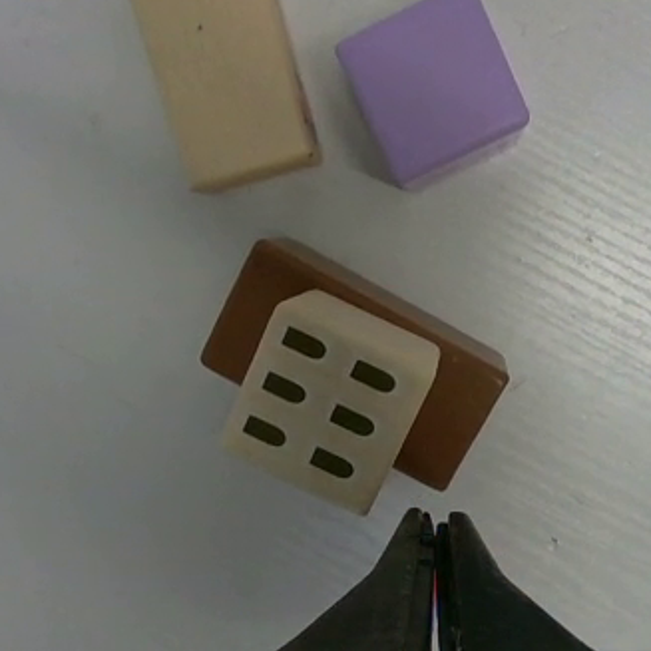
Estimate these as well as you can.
Which side of the purple cube at pixel <431, 80> is the inner side, facing the dark brown block at pixel <281, 269>, in the image, left or right? Left
From the camera's view, the space between the dark brown block at pixel <281, 269> and the purple cube at pixel <431, 80> lies on which side of the purple cube at pixel <431, 80>, left or right? Left
